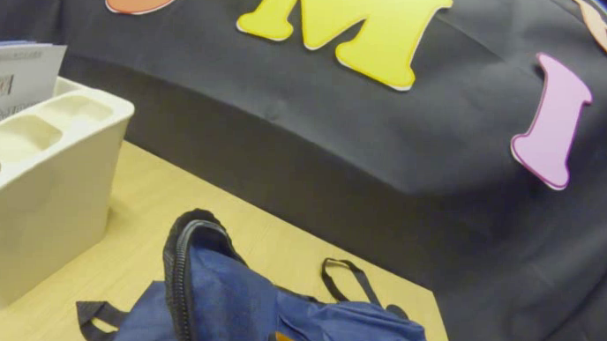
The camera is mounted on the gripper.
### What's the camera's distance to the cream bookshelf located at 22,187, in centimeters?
That's 12.9 cm.

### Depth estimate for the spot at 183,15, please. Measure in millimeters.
484 mm.

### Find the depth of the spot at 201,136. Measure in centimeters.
It's roughly 53.3 cm from the lens.

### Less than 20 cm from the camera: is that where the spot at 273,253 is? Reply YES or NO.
NO

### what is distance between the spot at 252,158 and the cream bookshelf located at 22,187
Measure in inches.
Best guess: 16.4 in.

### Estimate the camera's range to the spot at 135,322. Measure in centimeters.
17.3 cm.

